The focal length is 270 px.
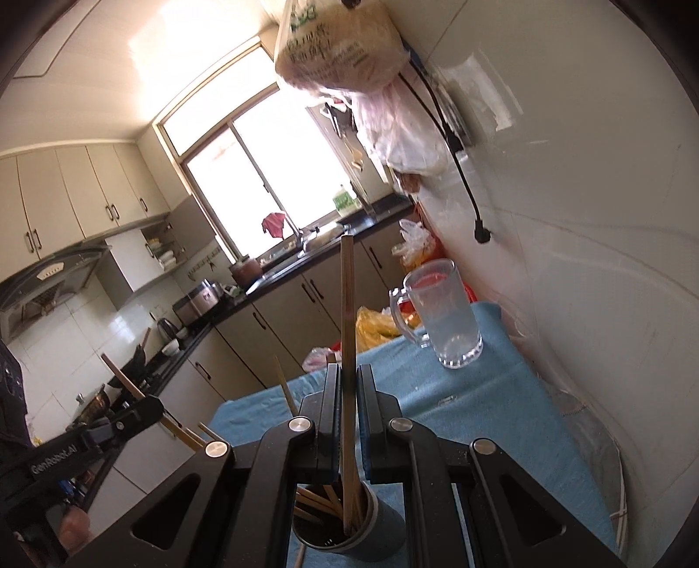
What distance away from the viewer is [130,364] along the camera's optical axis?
106.3 cm

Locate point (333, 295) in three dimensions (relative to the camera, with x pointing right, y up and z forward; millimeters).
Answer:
(-60, 42, 1501)

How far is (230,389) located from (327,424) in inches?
65.93

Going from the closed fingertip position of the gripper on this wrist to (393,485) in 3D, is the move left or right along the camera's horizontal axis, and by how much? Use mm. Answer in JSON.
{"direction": "right", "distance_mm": 59}

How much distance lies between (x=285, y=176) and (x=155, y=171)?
1210mm

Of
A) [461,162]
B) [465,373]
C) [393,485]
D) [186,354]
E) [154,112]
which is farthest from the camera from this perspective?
[154,112]

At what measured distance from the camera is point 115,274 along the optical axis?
50.28 inches

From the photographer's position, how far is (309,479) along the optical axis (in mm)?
65

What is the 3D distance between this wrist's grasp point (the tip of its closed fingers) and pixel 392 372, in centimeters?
35.0

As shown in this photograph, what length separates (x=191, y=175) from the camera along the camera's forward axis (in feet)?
5.938

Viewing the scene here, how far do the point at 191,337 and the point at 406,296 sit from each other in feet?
5.160

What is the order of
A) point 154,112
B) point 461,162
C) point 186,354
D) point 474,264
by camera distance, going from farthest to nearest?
point 154,112, point 186,354, point 474,264, point 461,162

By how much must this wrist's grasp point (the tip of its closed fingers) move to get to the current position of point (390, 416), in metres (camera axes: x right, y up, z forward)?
(0.015, -0.003, -0.043)

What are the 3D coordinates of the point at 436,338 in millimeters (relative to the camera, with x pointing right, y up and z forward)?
(139, -55, 389)

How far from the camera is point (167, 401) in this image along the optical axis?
3.436 feet

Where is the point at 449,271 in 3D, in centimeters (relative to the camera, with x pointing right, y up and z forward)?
(14.3, 4.3, 34.7)

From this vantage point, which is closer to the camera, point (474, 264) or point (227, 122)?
point (474, 264)

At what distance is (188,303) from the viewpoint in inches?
60.42

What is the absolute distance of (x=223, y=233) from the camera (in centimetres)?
199.4

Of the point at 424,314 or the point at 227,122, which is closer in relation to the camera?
the point at 424,314

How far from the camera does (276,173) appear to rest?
5.929 feet

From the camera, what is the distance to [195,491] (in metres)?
0.051

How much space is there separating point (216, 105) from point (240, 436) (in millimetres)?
2323

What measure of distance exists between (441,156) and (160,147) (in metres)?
2.360

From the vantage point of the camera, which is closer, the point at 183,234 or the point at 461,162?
the point at 461,162

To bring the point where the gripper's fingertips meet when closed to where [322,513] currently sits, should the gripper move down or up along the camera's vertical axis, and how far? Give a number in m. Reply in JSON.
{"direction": "down", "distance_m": 0.169}

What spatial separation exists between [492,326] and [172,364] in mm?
1439
